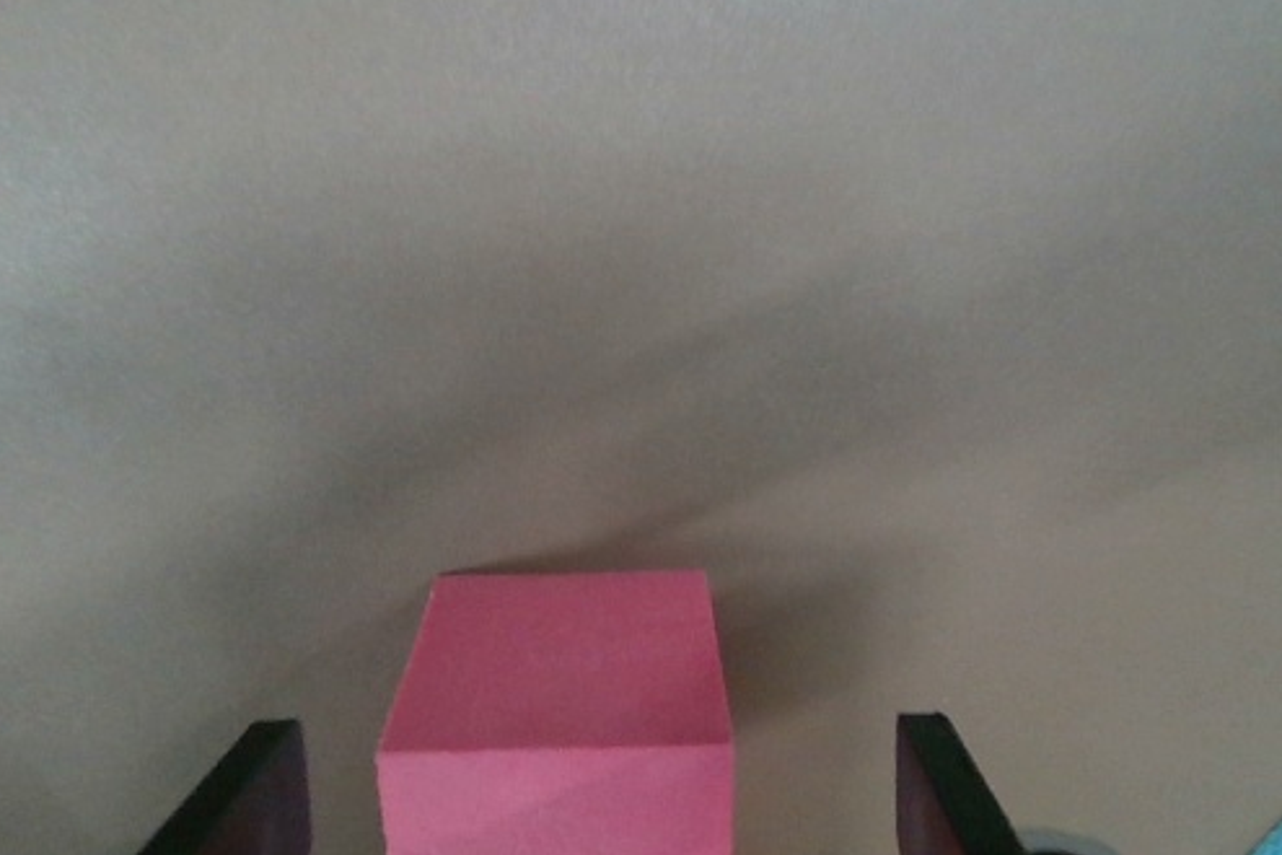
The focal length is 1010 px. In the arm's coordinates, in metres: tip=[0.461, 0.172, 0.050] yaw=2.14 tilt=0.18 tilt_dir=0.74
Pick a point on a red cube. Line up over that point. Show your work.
Red cube: pixel (563, 788)
Going straight down, the gripper lands at: (604, 684)
Offset right in the picture ≈ -0.007 m
Offset up in the picture ≈ -0.011 m
Picture right, in the arm's axes = (cos(yaw), sin(yaw)) = (cos(2.14), sin(2.14)) = (-0.539, 0.842)
Picture up, in the arm's axes = (-sin(yaw), cos(yaw)) = (-0.842, -0.539)
Move = offset right × picture right + offset up × picture up = -0.007 × (-0.539, 0.842) + (-0.011) × (-0.842, -0.539) = (0.013, 0.000) m
Goal = tip + move = (0.461, 0.172) + (0.013, 0.000) = (0.474, 0.172) m
Length of the move = √(0.013² + 0.000²) = 0.013 m
Already lined up (within 0.02 m)? 0.013 < 0.02, so yes
